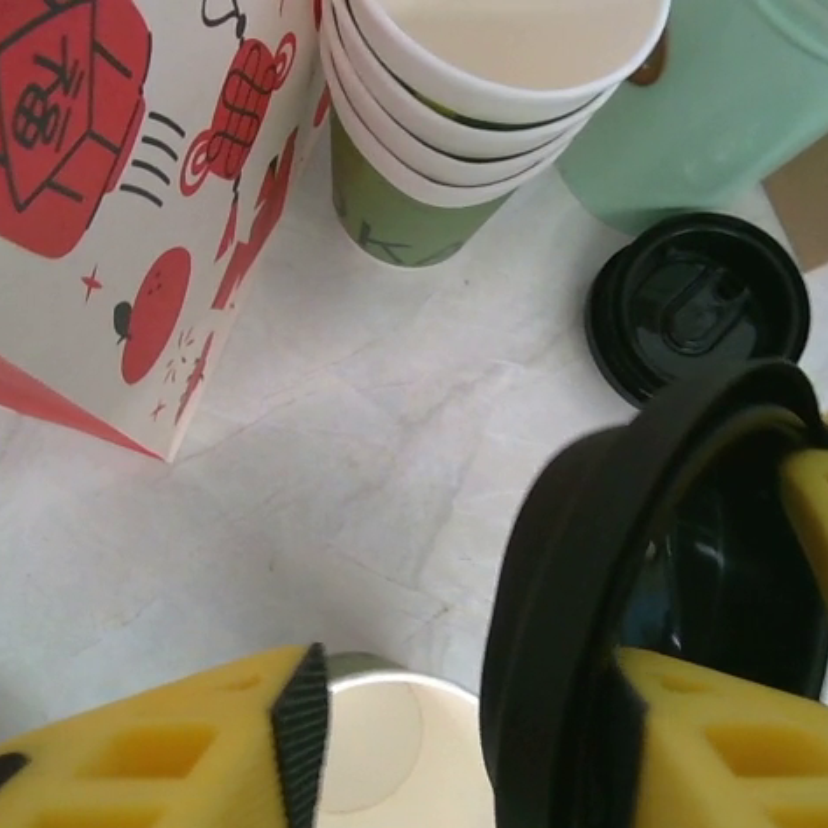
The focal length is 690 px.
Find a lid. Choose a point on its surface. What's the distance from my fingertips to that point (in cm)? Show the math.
Where the fingertips would meet: at (459, 682), depth ≈ 9.3 cm
Lid: at (702, 296), depth ≈ 32.4 cm
Ahead = object depth - fingertip depth = 32.4 - 9.3 = 23.1 cm
Right of the fingertips ≈ 11.7 cm
Down from the fingertips ≈ -9.4 cm
Total distance = sqrt(ahead^2 + right^2 + down^2) = sqrt(23.1^2 + 11.7^2 + (-9.4)^2) = 27.5 cm
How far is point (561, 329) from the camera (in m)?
0.331
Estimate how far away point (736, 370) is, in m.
0.091
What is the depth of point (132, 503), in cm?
27.4
